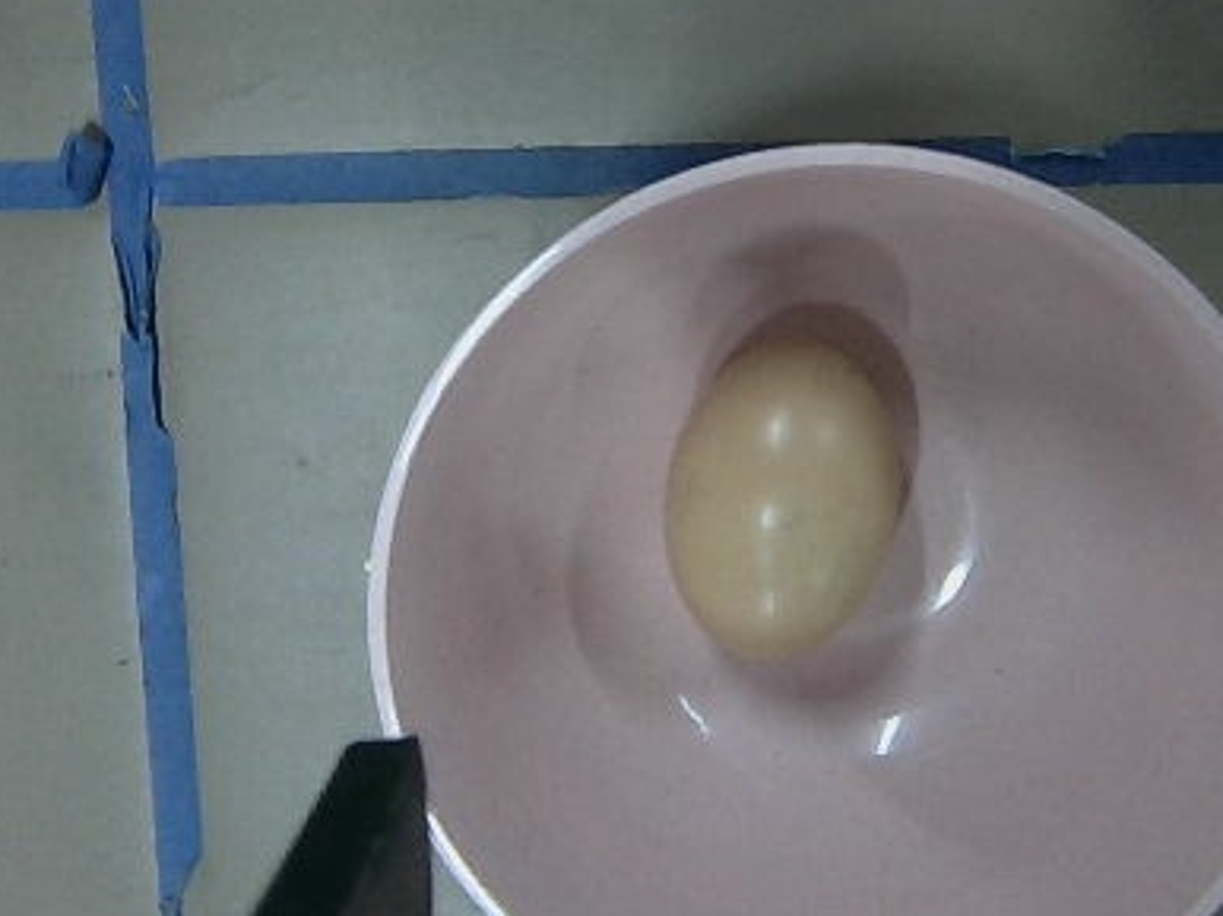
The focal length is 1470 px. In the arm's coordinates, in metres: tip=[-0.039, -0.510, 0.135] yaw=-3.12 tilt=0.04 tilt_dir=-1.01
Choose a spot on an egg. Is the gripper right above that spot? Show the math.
Egg: pixel (787, 467)
Spot straight below the gripper: (836, 527)
Offset right in the image: about -0.009 m
Offset up in the image: about 0.010 m
Image right, in the arm's axes = (cos(yaw), sin(yaw)) = (cos(-3.12), sin(-3.12)) = (-1.000, -0.022)
Image up, in the arm's axes = (-sin(yaw), cos(yaw)) = (0.022, -1.000)
Move = offset right * image right + offset up * image up = -0.009 * (-1.000, -0.022) + 0.010 * (0.022, -1.000) = (0.009, -0.010) m
Goal = tip + move = (-0.039, -0.510) + (0.009, -0.010) = (-0.030, -0.520) m
Length of the move = sqrt(0.009^2 + (-0.010)^2) = 0.013 m
Lined up (within 0.02 m)? 0.013 < 0.02, so yes
